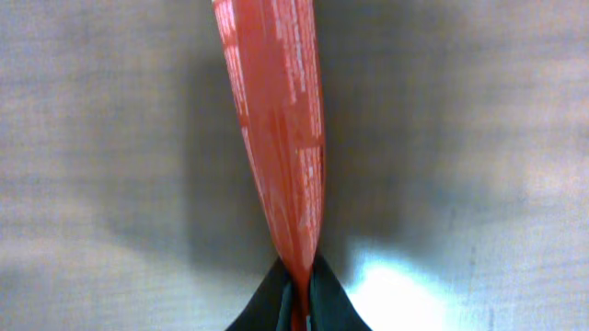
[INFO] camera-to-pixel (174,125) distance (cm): 9.4
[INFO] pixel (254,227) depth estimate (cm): 9.8
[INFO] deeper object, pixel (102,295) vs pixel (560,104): pixel (102,295)
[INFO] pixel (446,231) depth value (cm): 9.3
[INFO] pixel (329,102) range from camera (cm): 8.9
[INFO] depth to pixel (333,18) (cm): 8.6
